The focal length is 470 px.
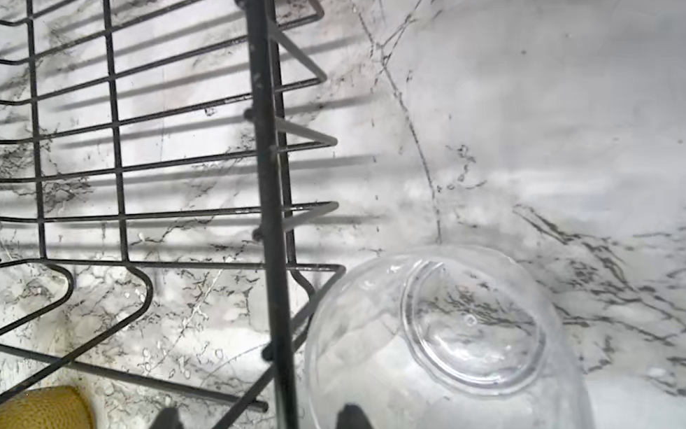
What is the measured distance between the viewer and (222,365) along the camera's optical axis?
0.262 metres

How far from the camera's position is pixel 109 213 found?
0.289 metres

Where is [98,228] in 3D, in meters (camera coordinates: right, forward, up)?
(-0.166, 0.295, -0.009)

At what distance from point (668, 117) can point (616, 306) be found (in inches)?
2.46

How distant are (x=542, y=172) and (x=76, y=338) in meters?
0.306

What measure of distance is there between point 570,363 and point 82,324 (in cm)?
28.8

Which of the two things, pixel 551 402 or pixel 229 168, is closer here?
pixel 551 402

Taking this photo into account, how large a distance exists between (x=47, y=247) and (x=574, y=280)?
1.071 feet

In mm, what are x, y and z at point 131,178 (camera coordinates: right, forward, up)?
(-135, 277, 22)

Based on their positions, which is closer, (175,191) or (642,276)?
(642,276)

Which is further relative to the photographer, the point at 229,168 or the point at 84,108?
the point at 84,108

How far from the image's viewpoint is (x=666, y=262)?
7.19 inches

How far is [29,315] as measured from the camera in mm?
320

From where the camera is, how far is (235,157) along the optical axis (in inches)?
9.57

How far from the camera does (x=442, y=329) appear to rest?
21.3 centimetres

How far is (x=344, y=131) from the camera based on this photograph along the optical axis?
221mm

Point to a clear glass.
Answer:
[454,403]

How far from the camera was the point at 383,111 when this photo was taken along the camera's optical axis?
0.213m
